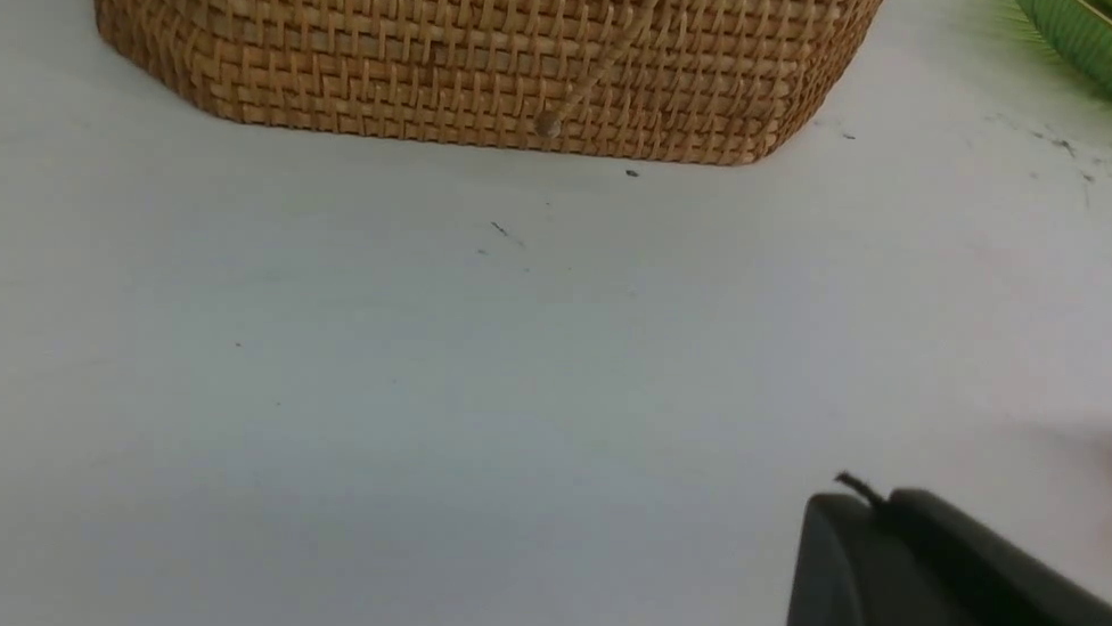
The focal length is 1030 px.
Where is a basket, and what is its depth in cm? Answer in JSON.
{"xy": [593, 18], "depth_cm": 30.5}
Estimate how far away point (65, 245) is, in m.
0.269
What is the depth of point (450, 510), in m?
0.241
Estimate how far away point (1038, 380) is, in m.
0.335
